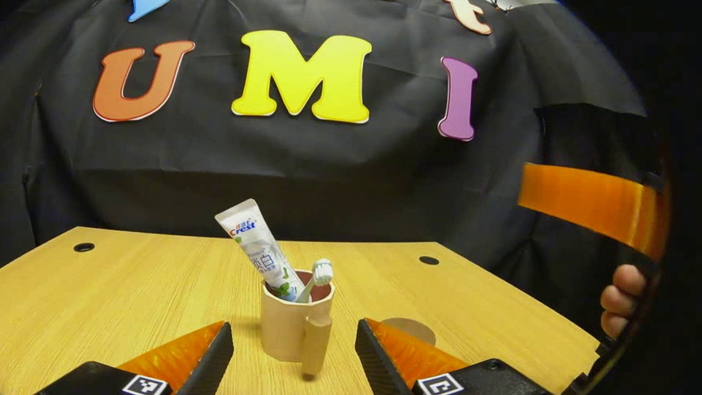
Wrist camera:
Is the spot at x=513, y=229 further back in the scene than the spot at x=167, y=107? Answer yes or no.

Yes

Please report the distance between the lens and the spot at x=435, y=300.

399 mm

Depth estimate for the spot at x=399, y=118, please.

659 mm

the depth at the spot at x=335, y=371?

209 mm

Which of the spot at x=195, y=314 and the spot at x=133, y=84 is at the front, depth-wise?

The spot at x=195, y=314

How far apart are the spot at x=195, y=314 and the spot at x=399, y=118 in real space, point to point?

671 mm

